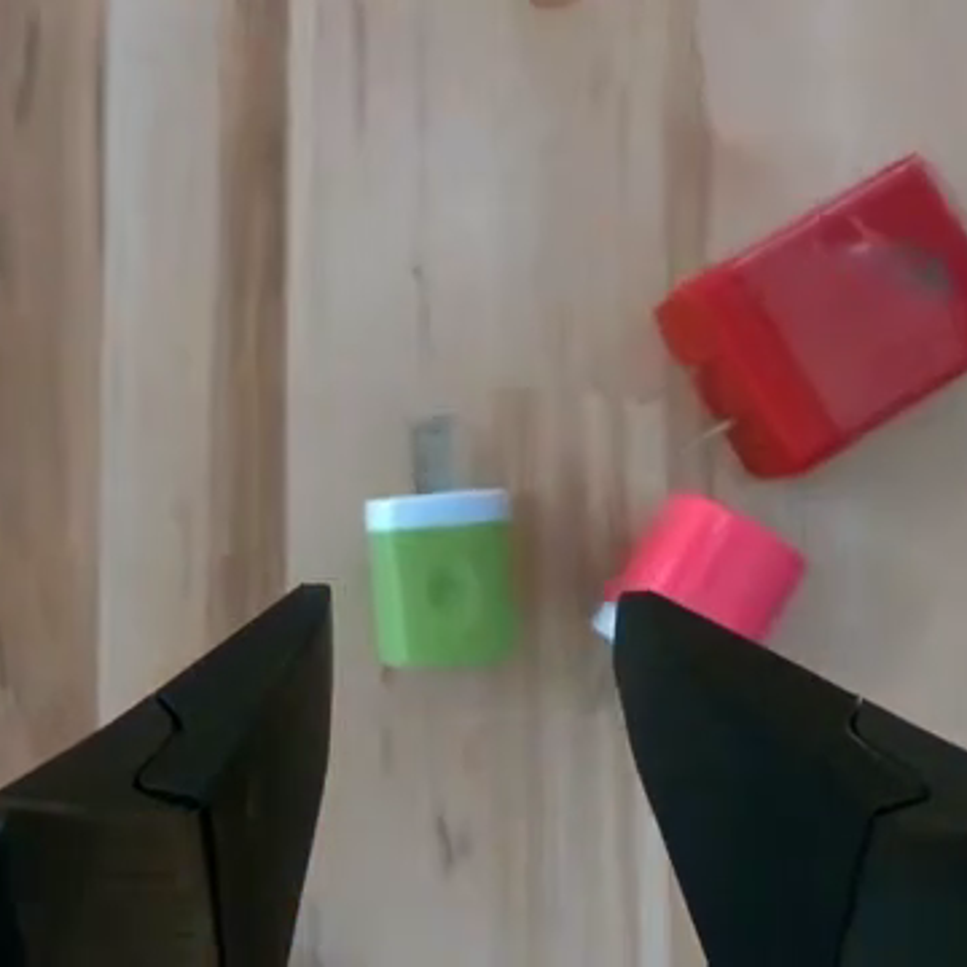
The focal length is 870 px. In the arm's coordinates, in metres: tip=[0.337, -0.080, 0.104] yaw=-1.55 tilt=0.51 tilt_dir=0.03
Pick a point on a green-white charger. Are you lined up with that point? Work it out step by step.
Green-white charger: pixel (441, 570)
Spot straight below the gripper: (450, 640)
Error right in the picture ≈ -0.002 m
Error up in the picture ≈ 0.014 m
Picture right, in the arm's axes = (cos(yaw), sin(yaw)) = (cos(-1.55), sin(-1.55)) = (0.021, -1.000)
Picture up, in the arm's axes = (-sin(yaw), cos(yaw)) = (1.000, 0.021)
Move = error right × picture right + error up × picture up = -0.002 × (0.021, -1.000) + 0.014 × (1.000, 0.021) = (0.014, 0.002) m
Goal = tip + move = (0.337, -0.080) + (0.014, 0.002) = (0.351, -0.078) m
Distance to move = √(0.014² + 0.002²) = 0.014 m
Lined up (within 0.02 m)? 0.014 < 0.02, so yes
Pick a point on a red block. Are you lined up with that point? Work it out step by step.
Red block: pixel (839, 312)
Spot straight below the gripper: (450, 640)
Error right in the picture ≈ 0.079 m
Error up in the picture ≈ 0.064 m
Picture right, in the arm's axes = (cos(yaw), sin(yaw)) = (cos(-1.55), sin(-1.55)) = (0.021, -1.000)
Picture up, in the arm's axes = (-sin(yaw), cos(yaw)) = (1.000, 0.021)
Move = error right × picture right + error up × picture up = 0.079 × (0.021, -1.000) + 0.064 × (1.000, 0.021) = (0.066, -0.078) m
Goal = tip + move = (0.337, -0.080) + (0.066, -0.078) = (0.403, -0.158) m
Distance to move = √(0.066² + (-0.078)²) = 0.102 m
Lined up (within 0.02 m)? 0.102 ≥ 0.02, so no
